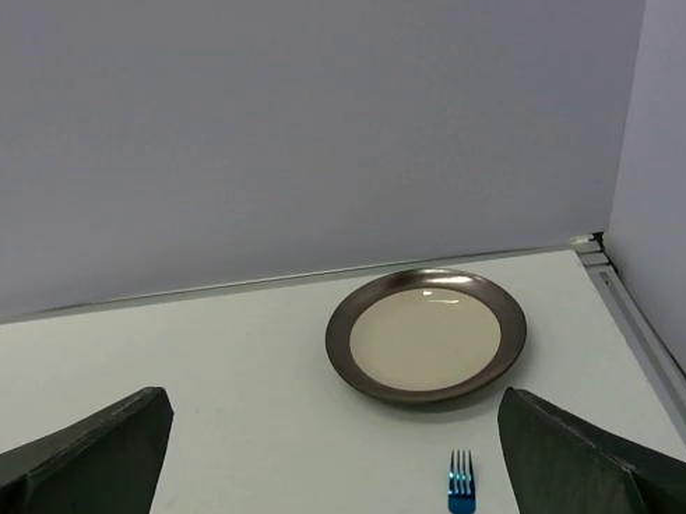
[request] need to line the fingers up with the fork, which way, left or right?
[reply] right
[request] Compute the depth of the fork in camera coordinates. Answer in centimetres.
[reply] 48.8
